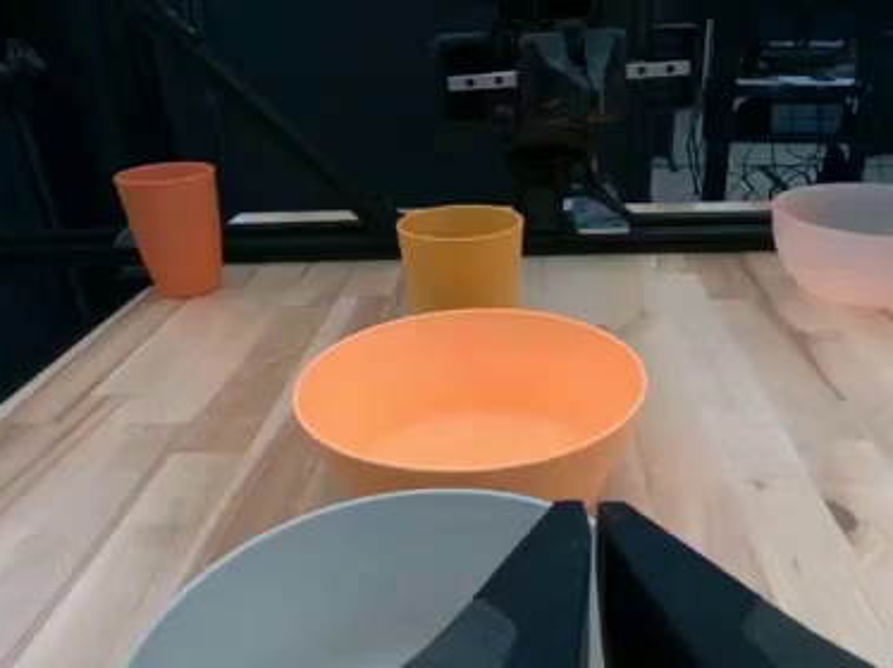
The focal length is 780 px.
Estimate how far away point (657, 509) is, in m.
0.384
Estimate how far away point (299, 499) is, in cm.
40.0
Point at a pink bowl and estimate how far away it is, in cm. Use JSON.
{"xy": [884, 246], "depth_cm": 56.7}
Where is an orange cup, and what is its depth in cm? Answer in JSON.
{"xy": [168, 192], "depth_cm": 62.6}
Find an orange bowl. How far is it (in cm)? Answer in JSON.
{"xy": [481, 399], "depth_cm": 45.3}
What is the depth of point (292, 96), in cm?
109.0
